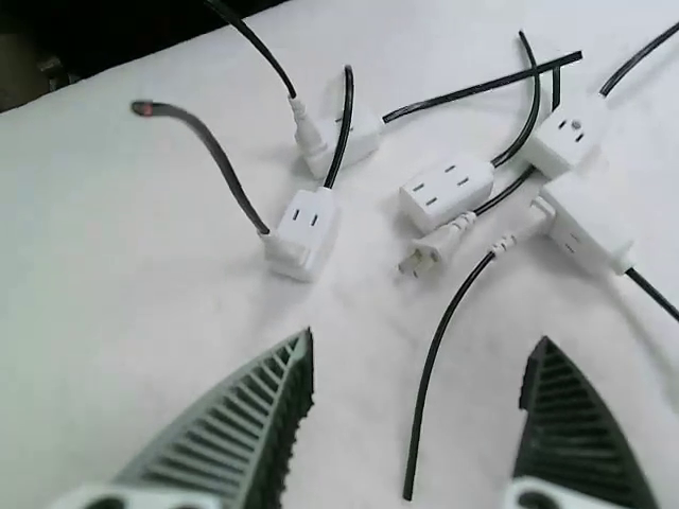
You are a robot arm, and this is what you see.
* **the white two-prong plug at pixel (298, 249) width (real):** 3 cm.
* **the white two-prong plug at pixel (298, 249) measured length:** 5 cm.
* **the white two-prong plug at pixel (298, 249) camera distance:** 27 cm.
